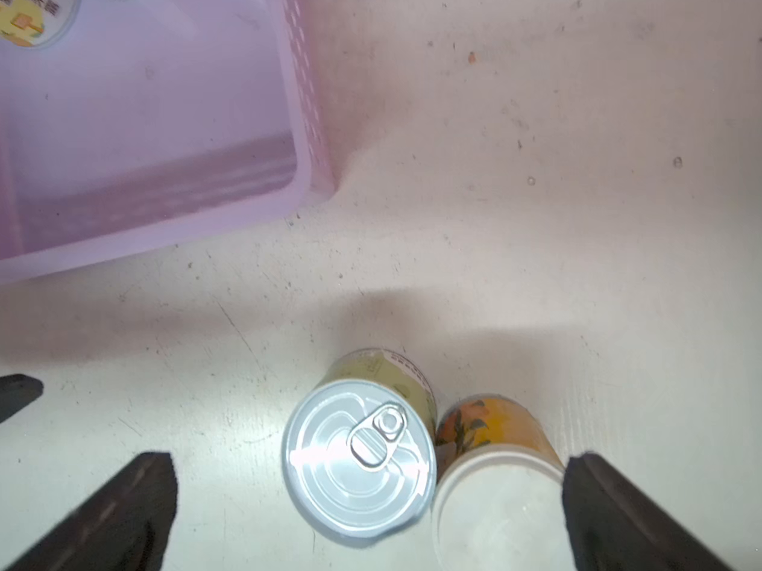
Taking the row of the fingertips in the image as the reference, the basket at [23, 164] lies above it.
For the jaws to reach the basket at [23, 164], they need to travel 25.8 cm to the left, 0.8 cm up and 22.1 cm forward.
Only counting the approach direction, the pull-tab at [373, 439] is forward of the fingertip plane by 7.3 cm.
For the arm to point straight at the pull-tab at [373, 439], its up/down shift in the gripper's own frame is 7.6 cm down.
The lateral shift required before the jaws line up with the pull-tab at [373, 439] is 0.4 cm to the left.
